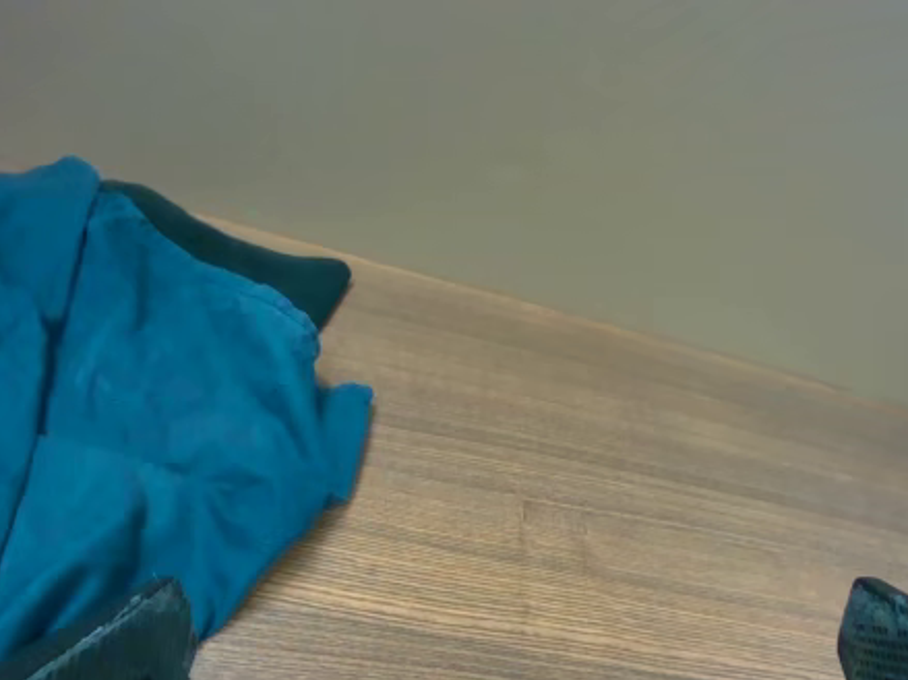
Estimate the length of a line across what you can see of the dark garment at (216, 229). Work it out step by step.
True size ≈ 18.8 cm
Edges: (135, 184), (341, 300)
Apparent size = sqrt((341 - 135)^2 + (300 - 184)^2) = 236 px
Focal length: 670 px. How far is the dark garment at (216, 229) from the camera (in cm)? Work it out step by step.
Depth = focal length * true size / apparent size = 670 * 18.8 / 236 = 53.4 cm
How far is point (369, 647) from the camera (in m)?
0.279
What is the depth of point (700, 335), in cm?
66.2
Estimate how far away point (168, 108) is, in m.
0.530
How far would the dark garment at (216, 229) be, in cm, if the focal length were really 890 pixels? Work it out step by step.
Depth = focal length * true size / apparent size = 890 * 18.8 / 236 = 70.9 cm
